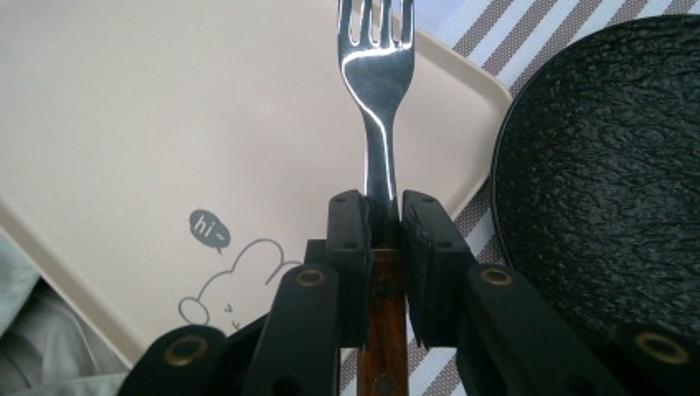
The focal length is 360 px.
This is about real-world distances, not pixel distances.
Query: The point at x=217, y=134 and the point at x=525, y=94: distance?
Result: around 19.3 cm
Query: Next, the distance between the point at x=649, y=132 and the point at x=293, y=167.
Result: around 21.2 cm
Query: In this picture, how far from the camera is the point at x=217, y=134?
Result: around 24.0 cm
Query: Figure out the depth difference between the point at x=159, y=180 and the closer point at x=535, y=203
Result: around 4.0 cm
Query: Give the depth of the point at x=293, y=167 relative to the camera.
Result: around 23.1 cm
